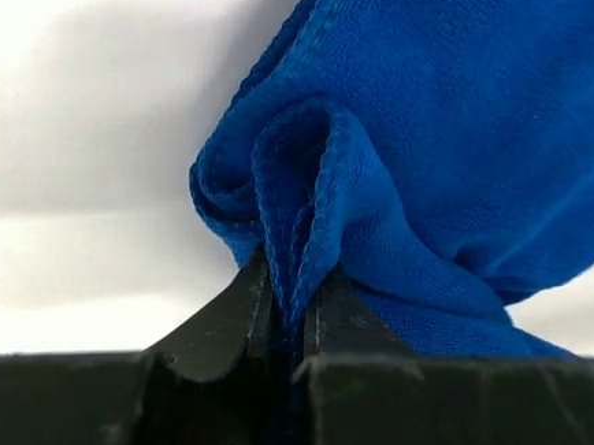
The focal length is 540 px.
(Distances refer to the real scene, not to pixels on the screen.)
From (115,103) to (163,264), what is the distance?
5.8 cm

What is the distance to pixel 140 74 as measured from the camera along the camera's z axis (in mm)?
122

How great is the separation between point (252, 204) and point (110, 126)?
0.128 ft

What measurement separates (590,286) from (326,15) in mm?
195

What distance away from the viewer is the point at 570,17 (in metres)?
0.126

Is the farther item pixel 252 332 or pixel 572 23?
pixel 572 23

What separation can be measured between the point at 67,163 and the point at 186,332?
6.8cm

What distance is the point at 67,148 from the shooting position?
5.15 inches

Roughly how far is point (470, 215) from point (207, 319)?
0.316 ft

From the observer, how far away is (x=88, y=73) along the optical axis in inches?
4.68

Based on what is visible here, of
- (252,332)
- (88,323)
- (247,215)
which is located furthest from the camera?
(88,323)

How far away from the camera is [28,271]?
0.156 metres

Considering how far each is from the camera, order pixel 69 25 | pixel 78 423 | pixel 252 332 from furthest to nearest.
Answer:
pixel 69 25 > pixel 252 332 > pixel 78 423

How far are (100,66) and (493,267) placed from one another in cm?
13.6

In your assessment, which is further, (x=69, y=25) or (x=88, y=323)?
(x=88, y=323)

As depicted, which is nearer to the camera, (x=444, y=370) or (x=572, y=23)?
(x=444, y=370)

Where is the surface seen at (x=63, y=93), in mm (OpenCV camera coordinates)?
(-52, -29, 121)

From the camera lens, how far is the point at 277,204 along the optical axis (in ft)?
0.392

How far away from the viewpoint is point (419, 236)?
0.160 m

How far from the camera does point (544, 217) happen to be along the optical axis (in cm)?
16.5

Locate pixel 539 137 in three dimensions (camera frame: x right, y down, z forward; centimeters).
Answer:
(6.8, -2.4, 14.6)

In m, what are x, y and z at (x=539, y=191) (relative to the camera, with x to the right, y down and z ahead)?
(0.074, -0.010, 0.158)

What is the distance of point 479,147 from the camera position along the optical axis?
145 millimetres
